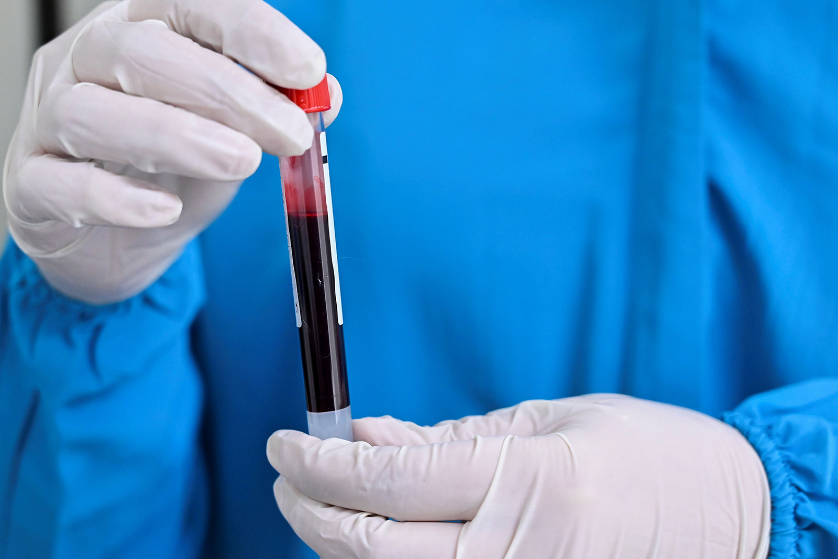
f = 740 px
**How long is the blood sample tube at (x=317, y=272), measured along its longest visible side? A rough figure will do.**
~4 in

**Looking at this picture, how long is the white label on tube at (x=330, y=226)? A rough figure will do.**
~2 in

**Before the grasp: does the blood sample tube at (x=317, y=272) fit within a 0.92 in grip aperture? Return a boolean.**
True

